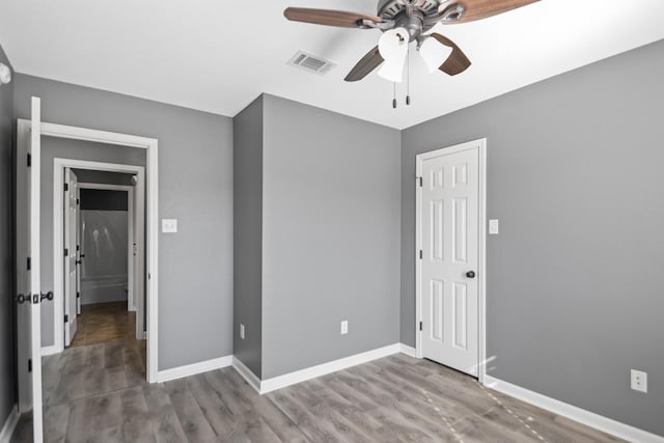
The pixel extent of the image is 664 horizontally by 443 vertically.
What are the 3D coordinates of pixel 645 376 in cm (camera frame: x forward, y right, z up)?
(214, 196, -97)

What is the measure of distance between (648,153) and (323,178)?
239 cm

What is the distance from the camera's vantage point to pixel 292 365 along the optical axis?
3061 millimetres

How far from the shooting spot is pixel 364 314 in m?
3.59

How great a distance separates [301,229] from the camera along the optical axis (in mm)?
3154

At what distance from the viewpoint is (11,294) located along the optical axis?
236 cm

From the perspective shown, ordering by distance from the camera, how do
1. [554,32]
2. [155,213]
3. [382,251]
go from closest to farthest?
[554,32] < [155,213] < [382,251]

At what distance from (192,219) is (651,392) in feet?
12.0

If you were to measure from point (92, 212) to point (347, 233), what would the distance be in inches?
227

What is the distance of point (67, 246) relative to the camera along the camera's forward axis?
4.01m

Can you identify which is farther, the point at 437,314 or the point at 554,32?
the point at 437,314

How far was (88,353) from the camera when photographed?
3.73 meters

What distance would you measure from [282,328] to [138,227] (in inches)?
94.0

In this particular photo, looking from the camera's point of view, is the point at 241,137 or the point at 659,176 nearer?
the point at 659,176

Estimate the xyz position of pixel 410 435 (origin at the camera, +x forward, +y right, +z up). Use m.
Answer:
(2.29, 0.53, -1.43)

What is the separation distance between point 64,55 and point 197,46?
3.11 feet

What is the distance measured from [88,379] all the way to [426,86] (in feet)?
12.8

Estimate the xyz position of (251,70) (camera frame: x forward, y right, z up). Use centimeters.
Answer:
(253, -60, 112)

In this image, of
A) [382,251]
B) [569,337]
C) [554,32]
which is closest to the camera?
[554,32]

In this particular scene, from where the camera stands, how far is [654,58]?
84.2 inches

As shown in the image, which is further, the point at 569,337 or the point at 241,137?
the point at 241,137

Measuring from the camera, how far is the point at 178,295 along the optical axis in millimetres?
3186

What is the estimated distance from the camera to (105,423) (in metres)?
2.39
